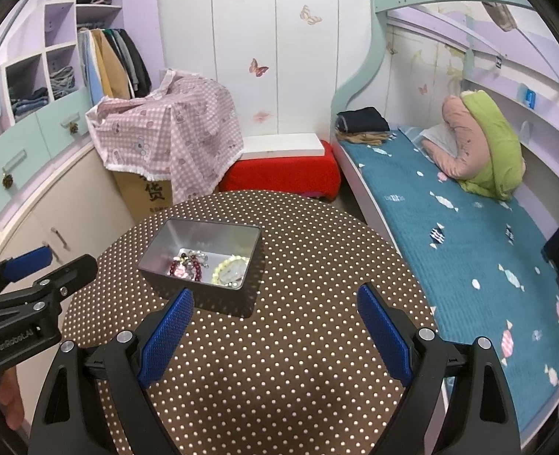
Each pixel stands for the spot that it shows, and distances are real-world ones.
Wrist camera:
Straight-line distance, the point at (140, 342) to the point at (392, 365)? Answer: about 9.1 centimetres
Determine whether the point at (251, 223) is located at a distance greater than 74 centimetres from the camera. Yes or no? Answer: no
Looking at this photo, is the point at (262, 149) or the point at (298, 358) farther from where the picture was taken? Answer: the point at (262, 149)
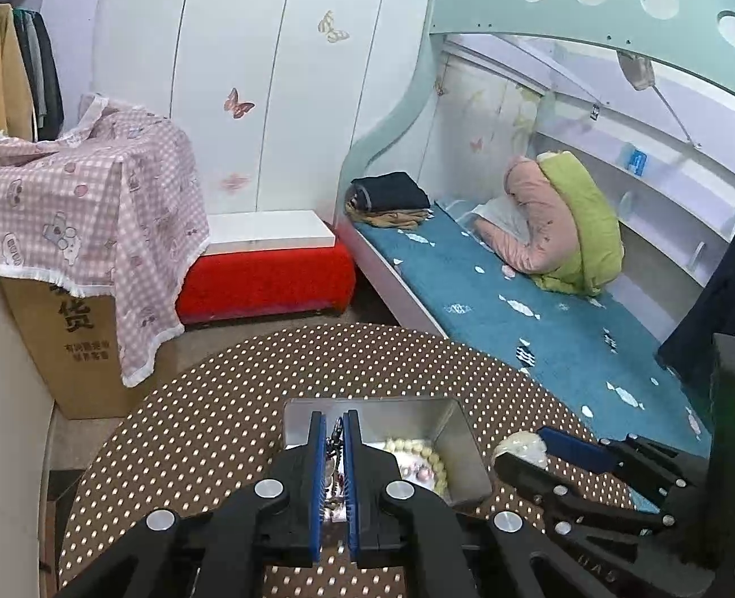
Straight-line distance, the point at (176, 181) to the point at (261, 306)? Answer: about 62.8 centimetres
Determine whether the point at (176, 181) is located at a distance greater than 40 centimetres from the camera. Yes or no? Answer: yes
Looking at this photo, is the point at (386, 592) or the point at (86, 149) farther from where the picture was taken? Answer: the point at (86, 149)
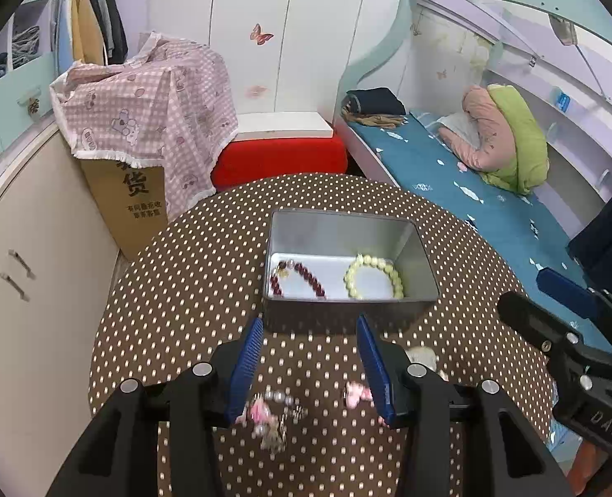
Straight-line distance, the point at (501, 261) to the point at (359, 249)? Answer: about 26.2 centimetres
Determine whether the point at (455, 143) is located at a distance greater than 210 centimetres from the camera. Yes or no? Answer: no
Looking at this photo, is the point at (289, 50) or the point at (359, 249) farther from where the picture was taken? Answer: the point at (289, 50)
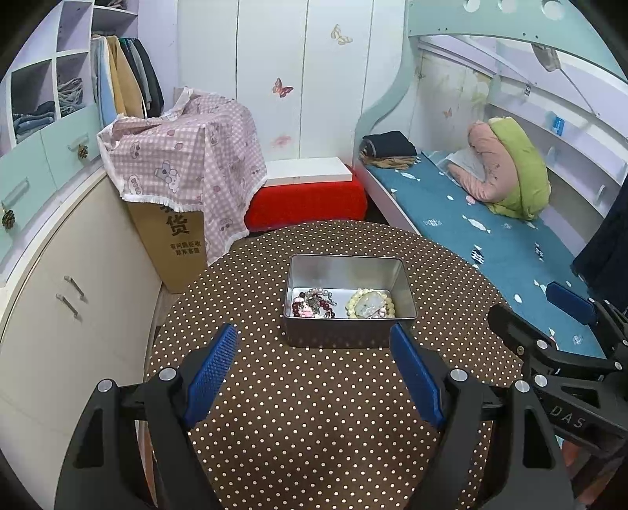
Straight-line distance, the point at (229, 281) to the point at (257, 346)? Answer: about 12.4 centimetres
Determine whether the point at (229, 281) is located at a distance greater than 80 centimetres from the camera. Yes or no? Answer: no
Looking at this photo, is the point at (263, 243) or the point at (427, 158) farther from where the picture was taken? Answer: the point at (427, 158)
